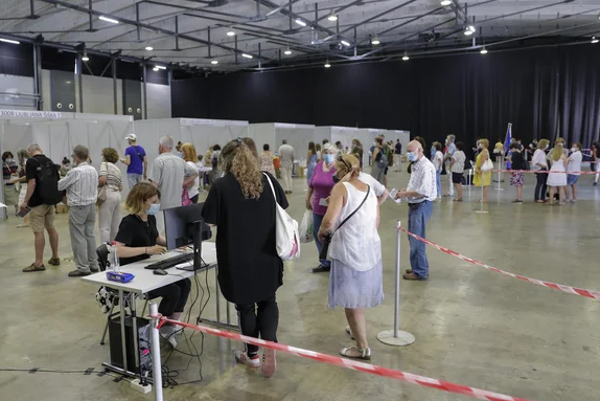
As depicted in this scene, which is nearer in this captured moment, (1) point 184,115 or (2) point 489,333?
(2) point 489,333

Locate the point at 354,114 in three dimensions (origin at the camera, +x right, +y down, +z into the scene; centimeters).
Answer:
(276, -433, 2362)

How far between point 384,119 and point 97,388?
21.8 m

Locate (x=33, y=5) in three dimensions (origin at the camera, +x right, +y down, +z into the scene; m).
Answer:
(-7.06, -5.16, 12.24)

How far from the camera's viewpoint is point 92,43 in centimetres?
1771

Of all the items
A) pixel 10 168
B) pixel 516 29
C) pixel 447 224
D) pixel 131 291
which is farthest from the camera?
pixel 516 29

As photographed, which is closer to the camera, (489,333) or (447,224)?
(489,333)

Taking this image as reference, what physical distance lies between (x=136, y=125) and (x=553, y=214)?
10087 millimetres

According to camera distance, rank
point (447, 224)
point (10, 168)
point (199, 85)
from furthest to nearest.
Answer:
point (199, 85) → point (10, 168) → point (447, 224)

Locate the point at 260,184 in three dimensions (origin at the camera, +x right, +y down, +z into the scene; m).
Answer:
(-0.22, -0.09, 2.60)

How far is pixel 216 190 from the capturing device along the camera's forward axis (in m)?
2.53

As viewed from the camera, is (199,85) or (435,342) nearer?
(435,342)

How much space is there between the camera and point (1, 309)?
4.00 m

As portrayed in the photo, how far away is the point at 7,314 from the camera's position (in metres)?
3.88

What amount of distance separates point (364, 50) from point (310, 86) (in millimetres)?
3270

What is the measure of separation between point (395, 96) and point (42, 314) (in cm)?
2092

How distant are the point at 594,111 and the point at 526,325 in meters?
19.1

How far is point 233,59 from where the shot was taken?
2338 cm

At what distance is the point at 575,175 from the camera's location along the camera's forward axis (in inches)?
399

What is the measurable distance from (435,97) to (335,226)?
2072cm

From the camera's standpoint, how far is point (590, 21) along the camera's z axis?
56.8ft

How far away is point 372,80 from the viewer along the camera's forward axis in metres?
22.9

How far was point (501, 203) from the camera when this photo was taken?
33.0 ft
